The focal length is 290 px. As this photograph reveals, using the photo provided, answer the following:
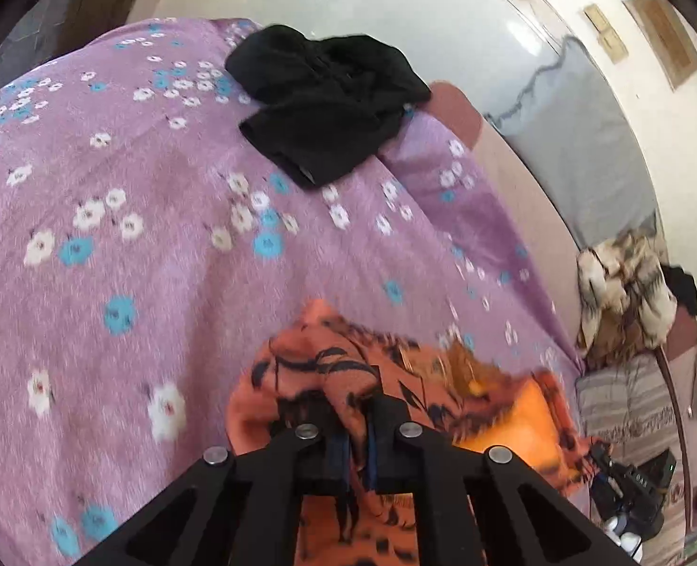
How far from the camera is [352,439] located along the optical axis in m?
0.08

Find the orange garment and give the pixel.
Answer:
(400,376)

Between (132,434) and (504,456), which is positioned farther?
(132,434)

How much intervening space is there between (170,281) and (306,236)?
0.438 ft

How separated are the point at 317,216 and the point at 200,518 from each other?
273 millimetres

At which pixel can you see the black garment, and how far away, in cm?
(325, 100), 30.0 cm

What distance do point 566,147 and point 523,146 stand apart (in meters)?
0.12

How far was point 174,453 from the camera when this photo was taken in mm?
107

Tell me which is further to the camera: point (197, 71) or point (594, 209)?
point (594, 209)

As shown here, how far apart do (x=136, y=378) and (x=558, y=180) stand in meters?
0.79

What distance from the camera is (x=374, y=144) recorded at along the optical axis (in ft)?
1.27

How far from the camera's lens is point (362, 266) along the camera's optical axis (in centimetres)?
29.1

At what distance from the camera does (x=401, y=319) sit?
0.28 m

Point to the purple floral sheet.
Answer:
[140,234]

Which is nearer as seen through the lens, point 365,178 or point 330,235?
point 330,235

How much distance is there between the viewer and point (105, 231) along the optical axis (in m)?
0.14

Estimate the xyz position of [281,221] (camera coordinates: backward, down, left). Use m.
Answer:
(-0.251, -0.055, 0.059)

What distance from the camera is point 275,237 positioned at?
23.6 cm

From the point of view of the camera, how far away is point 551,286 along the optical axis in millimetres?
521

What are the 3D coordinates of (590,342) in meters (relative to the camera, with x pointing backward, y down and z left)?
(-0.606, 0.160, -0.692)
